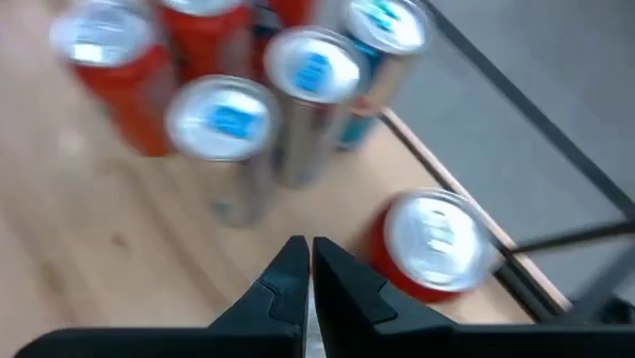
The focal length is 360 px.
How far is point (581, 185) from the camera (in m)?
1.360
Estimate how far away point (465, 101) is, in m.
1.466
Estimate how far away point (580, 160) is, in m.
1.399
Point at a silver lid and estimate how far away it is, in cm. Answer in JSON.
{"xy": [223, 115], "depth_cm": 19.1}
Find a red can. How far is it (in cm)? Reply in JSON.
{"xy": [206, 23], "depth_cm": 23.2}
